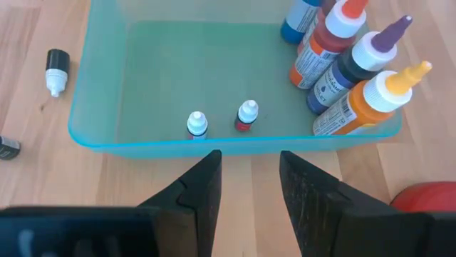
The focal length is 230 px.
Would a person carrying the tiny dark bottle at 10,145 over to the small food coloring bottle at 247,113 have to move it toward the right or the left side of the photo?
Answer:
right
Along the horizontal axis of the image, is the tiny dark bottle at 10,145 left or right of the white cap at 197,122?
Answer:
left
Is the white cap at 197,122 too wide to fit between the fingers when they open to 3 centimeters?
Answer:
No.
